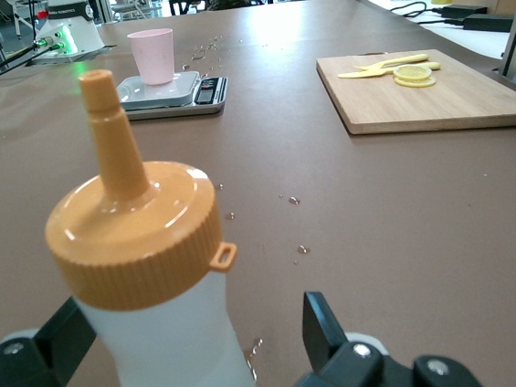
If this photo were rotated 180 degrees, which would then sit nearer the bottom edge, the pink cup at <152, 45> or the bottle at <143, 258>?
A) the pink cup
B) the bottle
A)
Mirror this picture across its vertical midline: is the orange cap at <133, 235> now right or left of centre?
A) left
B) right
B)
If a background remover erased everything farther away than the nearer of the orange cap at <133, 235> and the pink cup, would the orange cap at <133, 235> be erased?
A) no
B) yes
A)
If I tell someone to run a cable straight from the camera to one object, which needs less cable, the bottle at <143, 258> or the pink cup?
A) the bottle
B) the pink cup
A)
